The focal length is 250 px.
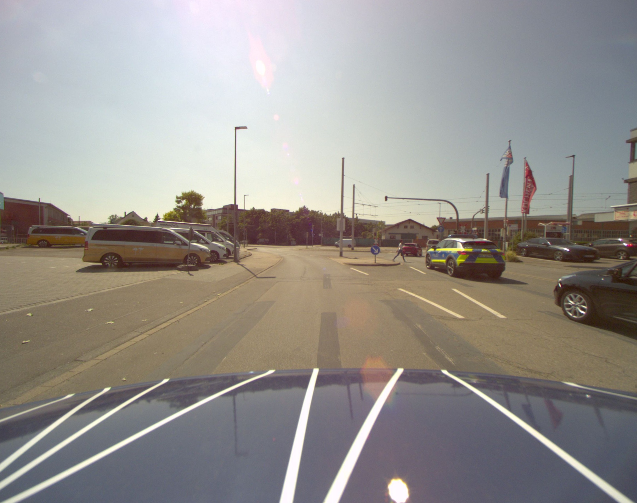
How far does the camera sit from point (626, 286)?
383 cm

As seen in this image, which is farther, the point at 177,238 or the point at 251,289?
the point at 177,238

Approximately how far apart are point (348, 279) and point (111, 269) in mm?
10339

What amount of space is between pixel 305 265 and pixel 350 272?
4674 millimetres

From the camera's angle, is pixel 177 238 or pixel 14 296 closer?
pixel 14 296

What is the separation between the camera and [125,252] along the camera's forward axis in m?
11.1

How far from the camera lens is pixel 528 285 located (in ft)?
30.6

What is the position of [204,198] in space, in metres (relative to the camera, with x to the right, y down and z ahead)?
(-29.81, -13.88, 64.66)

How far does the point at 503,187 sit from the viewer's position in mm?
16001

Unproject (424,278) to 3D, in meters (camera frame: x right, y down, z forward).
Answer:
(4.47, 1.11, 10.52)

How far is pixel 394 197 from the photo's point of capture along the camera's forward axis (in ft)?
95.1

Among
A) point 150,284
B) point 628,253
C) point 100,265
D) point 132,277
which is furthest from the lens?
point 628,253

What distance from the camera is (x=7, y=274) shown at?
9200 millimetres

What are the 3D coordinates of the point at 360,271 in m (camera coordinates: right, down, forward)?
(2.19, 1.02, 13.03)

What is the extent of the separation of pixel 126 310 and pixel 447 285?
31.2 feet

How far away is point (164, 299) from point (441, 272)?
1183cm

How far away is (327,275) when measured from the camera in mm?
11676

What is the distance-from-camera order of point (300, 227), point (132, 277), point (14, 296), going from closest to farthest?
point (14, 296) < point (132, 277) < point (300, 227)

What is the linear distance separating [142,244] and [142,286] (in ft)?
13.7

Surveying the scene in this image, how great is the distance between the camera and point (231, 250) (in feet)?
60.9

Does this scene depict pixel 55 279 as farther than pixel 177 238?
No

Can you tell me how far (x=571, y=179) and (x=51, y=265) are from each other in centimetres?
4089

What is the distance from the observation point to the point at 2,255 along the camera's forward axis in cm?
1538
